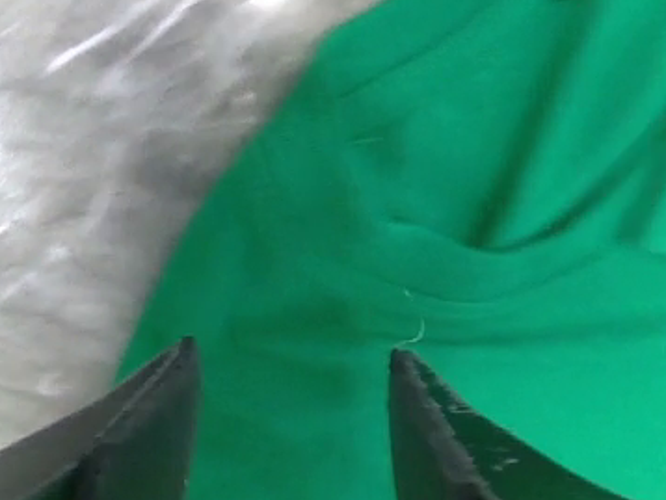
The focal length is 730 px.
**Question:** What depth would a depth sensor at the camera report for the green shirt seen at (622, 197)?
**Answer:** 19.4 cm

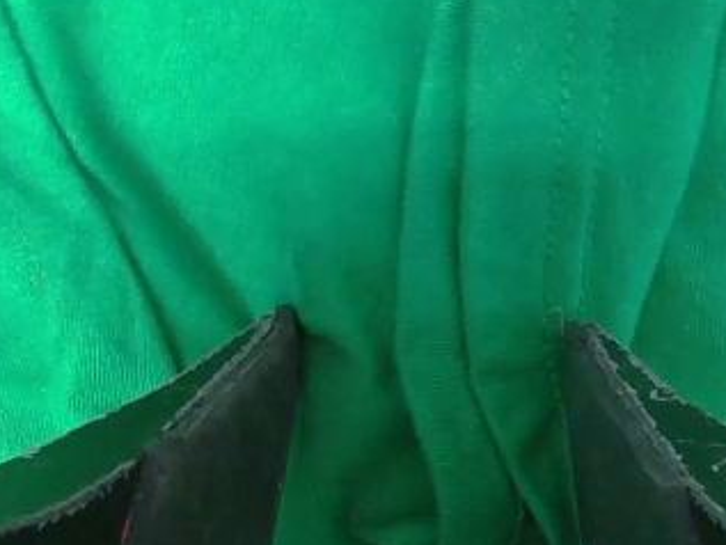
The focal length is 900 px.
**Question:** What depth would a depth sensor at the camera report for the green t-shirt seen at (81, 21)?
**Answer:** 14.3 cm

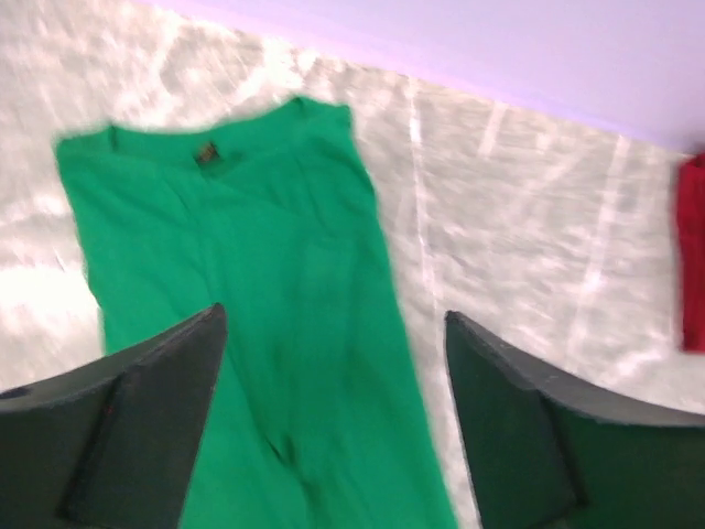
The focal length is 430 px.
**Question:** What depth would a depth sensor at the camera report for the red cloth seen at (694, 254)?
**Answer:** 43.4 cm

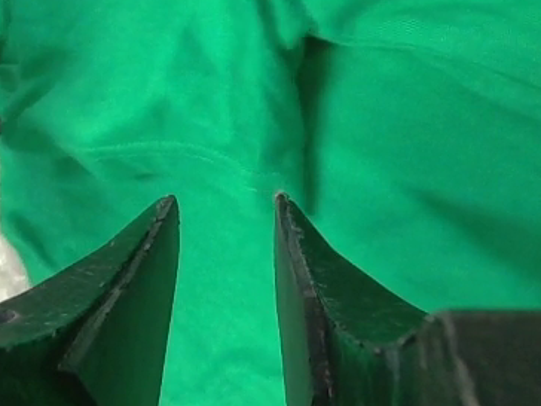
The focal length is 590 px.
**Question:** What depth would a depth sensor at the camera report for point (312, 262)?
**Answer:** 10.3 cm

